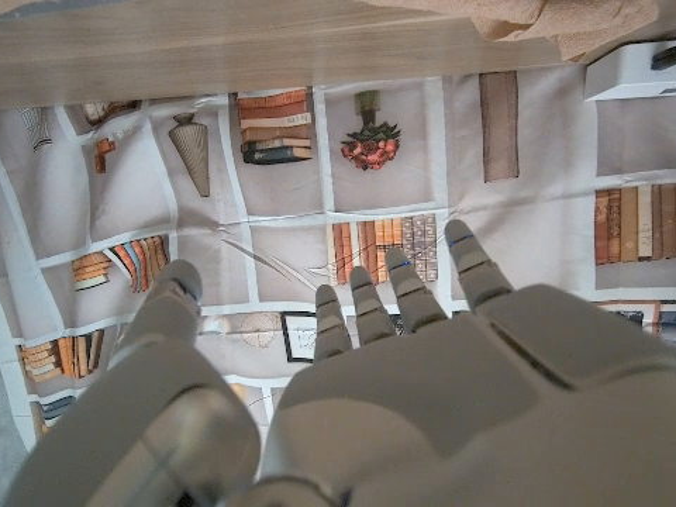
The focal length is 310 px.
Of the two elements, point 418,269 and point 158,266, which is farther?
point 158,266

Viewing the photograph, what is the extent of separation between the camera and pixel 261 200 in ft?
1.841

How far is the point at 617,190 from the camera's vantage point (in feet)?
1.531

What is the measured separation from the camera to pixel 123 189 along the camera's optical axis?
59.8 cm

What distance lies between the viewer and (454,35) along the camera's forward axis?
365 millimetres

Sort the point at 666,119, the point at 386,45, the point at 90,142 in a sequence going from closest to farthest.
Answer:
the point at 386,45 < the point at 666,119 < the point at 90,142

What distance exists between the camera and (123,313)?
65.8 centimetres

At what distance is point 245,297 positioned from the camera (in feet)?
1.959

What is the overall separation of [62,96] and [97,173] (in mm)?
129

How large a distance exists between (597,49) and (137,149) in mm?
724

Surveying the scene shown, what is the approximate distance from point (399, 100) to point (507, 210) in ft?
0.759

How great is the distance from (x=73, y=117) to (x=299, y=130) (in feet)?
1.483

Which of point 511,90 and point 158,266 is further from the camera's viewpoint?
point 158,266

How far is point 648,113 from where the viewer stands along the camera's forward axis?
17.84 inches

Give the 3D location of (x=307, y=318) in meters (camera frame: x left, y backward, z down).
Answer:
(0.057, -0.586, 0.114)

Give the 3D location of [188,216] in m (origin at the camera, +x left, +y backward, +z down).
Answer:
(0.290, -0.601, -0.066)

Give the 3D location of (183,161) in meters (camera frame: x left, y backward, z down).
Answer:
(0.285, -0.575, -0.156)

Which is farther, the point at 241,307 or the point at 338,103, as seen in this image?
the point at 241,307

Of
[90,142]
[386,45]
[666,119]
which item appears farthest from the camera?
[90,142]

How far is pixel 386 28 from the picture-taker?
0.345 m

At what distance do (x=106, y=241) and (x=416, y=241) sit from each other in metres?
0.610

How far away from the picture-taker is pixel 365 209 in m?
0.533

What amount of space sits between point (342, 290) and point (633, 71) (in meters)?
0.469
